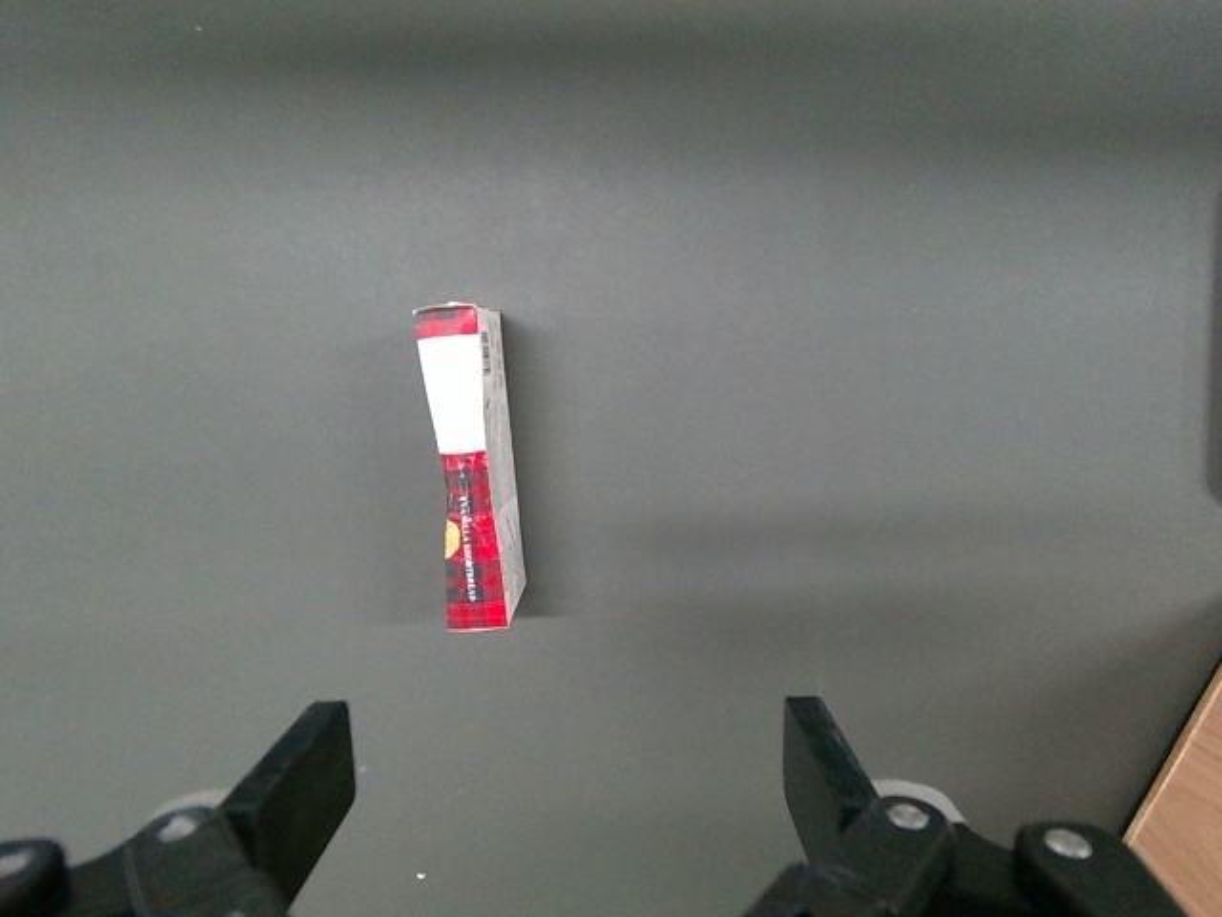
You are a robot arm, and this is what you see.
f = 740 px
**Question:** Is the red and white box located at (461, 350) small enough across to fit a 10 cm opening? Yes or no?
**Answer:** Yes.

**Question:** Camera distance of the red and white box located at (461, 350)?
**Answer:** 43.7 cm.

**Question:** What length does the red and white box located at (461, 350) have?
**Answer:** 21.5 cm.

